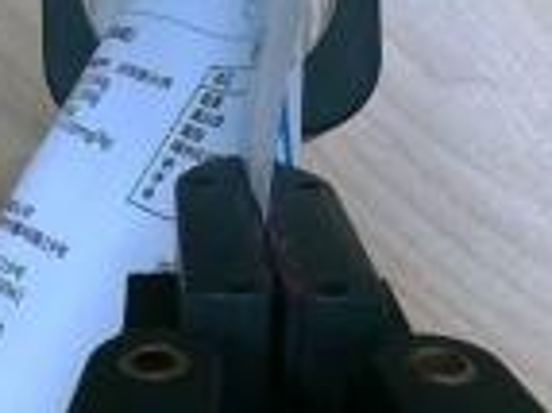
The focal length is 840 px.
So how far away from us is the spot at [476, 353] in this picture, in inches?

3.2 inches

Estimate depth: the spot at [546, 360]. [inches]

10.7 inches

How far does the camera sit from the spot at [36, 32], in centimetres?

25.5 centimetres

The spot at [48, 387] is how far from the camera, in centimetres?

12.8 centimetres

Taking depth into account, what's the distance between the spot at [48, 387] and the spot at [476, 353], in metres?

0.073 metres

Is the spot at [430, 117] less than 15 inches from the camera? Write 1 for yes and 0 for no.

1

